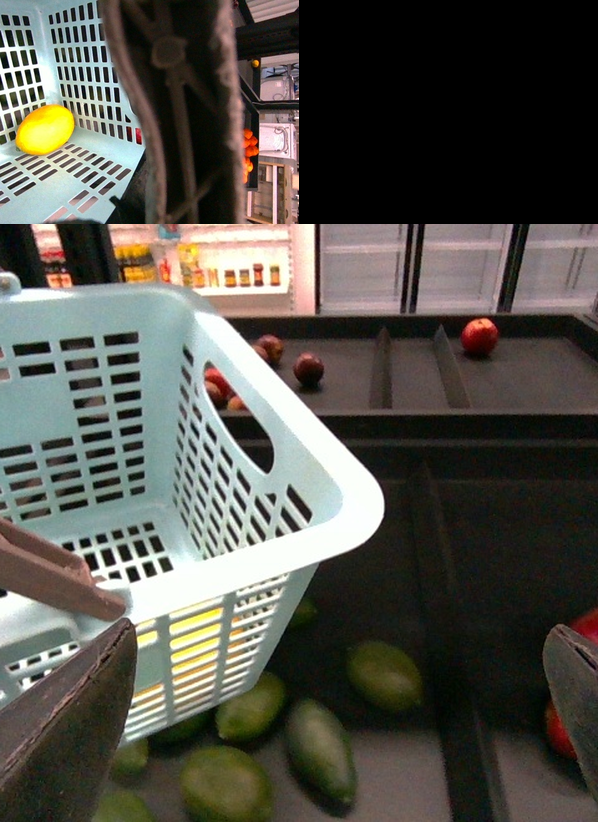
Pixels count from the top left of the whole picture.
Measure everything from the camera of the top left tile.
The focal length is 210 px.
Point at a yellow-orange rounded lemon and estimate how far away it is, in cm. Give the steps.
Location: (45, 128)
Endpoints: (19, 149), (69, 110)
Apparent size = √((69 − 19)² + (149 − 110)²) = 63 px
Real size ≈ 8.9 cm
Distance = focal length × real size ÷ apparent size = 210 × 8.9 ÷ 63 = 29.7 cm
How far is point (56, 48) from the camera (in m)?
0.31
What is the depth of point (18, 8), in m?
0.28
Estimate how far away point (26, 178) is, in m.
0.26
